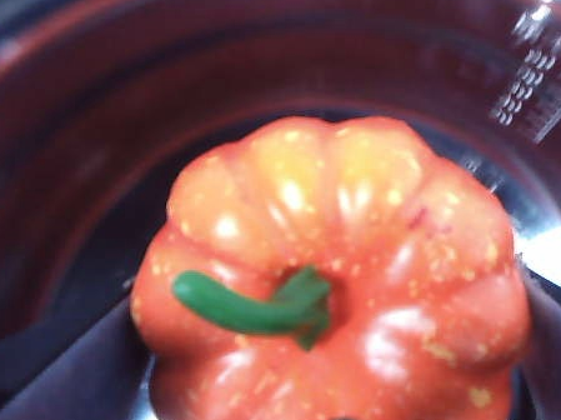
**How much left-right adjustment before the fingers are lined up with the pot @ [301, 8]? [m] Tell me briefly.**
Maybe 0.010 m to the left.

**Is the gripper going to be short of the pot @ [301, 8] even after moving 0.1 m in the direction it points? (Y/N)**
N.

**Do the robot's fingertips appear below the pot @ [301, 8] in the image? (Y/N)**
Y.

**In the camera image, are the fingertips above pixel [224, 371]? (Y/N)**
Y.

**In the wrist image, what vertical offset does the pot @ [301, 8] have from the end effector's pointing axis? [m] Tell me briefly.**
The pot @ [301, 8] is 0.056 m up.

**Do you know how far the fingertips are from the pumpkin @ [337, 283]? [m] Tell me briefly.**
That's about 0.031 m.

